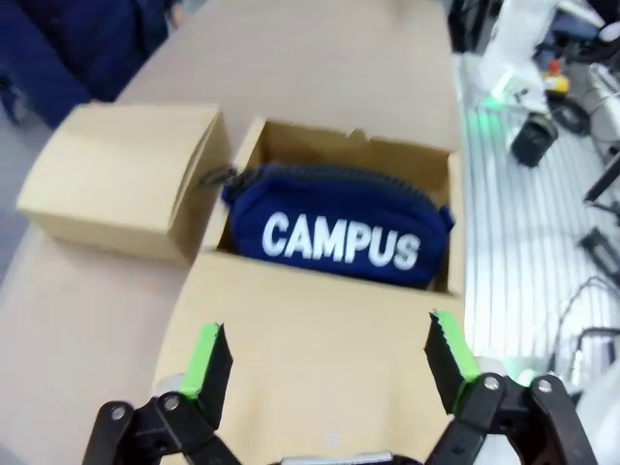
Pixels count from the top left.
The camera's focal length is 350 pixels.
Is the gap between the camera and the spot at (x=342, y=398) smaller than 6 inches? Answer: no
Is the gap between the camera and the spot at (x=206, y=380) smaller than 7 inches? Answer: yes
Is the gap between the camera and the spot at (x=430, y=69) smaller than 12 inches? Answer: no
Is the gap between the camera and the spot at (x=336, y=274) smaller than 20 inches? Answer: yes
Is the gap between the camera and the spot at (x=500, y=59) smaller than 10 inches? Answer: no
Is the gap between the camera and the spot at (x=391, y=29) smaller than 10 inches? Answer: no
